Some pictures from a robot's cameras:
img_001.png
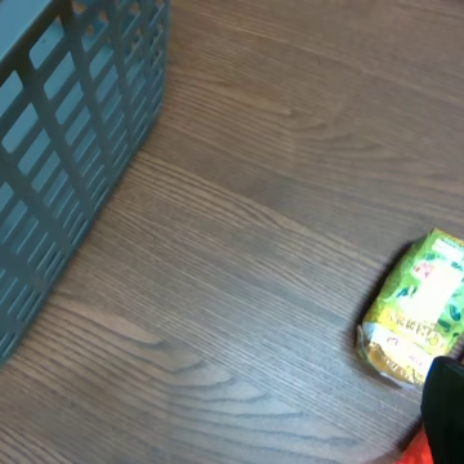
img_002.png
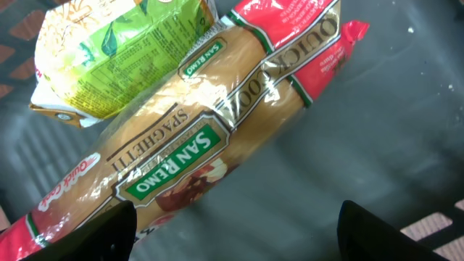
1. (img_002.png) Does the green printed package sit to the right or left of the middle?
left
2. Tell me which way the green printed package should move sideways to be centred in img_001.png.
left
